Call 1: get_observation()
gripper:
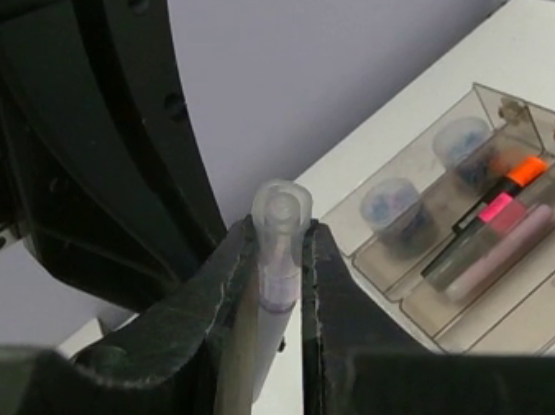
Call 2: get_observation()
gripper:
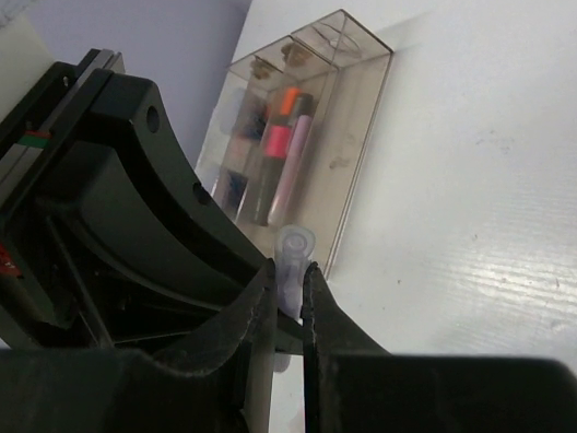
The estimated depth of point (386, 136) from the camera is 36.3 cm.
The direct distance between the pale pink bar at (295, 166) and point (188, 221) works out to 30.8 cm.
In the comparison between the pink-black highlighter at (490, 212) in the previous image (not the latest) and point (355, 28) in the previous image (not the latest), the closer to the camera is the pink-black highlighter at (490, 212) in the previous image (not the latest).
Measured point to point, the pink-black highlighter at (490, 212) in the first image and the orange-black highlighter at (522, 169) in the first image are 6.9 cm apart.
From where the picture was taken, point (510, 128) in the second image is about 26.7 cm away.
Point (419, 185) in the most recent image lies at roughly 31.7 cm from the camera.
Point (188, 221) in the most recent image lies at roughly 13.8 cm from the camera.
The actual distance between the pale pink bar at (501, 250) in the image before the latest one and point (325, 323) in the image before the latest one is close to 49.8 cm.
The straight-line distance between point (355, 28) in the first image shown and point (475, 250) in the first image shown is 39.5 cm.
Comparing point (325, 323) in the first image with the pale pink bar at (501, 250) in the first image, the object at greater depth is the pale pink bar at (501, 250) in the first image.
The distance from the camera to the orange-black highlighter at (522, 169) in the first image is 60.0 cm.
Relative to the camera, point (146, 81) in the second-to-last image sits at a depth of 17.9 cm.
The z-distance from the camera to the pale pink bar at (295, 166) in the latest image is 43.9 cm.
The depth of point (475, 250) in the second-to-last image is 55.7 cm.
